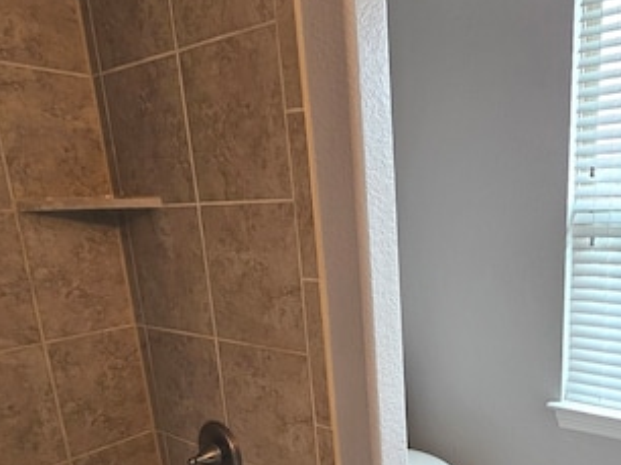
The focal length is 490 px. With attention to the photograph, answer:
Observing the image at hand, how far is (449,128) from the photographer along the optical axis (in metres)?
1.84

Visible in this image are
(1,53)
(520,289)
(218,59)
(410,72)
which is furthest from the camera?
(410,72)

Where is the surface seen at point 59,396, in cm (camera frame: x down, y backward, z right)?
(43, -139, -60)

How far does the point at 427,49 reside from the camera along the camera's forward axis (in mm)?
1922

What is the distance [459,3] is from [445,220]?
0.74 m

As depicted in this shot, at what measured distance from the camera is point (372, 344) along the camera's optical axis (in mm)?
915

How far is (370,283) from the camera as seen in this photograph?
91 cm

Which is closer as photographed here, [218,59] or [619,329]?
[218,59]

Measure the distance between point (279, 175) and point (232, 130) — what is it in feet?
0.50

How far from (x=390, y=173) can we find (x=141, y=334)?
0.90m

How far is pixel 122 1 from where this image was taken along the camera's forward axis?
1.36m

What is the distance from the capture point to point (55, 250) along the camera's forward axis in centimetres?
141

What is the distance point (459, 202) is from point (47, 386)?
1368mm

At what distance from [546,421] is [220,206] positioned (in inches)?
52.9

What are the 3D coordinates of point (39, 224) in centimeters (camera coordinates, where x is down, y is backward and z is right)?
(1, -140, -60)

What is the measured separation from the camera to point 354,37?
35.1 inches

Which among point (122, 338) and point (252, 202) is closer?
point (252, 202)

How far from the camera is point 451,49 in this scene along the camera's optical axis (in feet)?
6.03

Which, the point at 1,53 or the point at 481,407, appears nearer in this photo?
the point at 1,53

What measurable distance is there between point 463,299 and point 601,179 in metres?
0.67

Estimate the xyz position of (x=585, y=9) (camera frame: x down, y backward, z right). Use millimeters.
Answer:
(-689, -1497, 861)

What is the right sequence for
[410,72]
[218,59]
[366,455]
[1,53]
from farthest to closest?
[410,72] → [1,53] → [218,59] → [366,455]

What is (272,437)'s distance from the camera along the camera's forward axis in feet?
3.68
